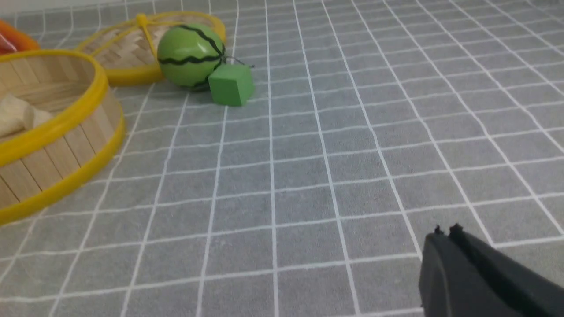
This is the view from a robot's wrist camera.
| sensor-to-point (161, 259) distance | 28.4 centimetres |
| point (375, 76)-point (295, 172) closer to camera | point (295, 172) |
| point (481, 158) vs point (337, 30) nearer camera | point (481, 158) |
